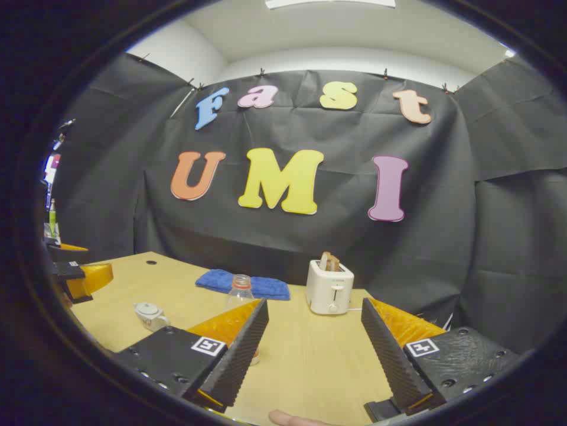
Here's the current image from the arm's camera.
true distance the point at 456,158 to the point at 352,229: 61.5 cm
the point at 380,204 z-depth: 67.1 cm
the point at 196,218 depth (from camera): 91.5 cm
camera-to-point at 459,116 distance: 53.5 cm
